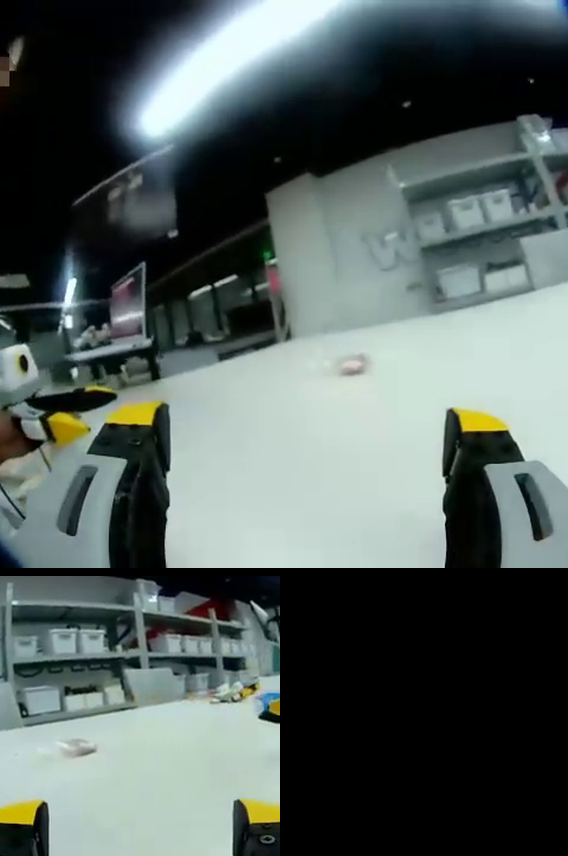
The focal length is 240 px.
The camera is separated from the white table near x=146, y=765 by 1.4 feet.
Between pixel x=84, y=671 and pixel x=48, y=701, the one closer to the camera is pixel x=48, y=701.
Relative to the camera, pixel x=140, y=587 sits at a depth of 9.3 feet.
